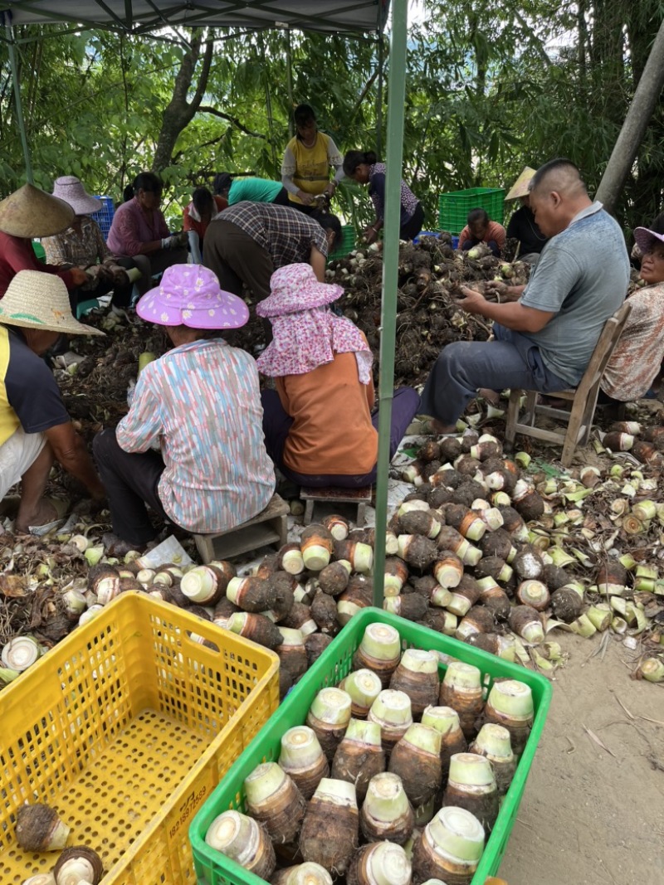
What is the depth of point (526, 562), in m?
2.91
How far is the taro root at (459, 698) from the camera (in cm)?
174.9
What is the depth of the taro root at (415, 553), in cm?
272.7
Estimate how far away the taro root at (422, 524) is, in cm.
285.9
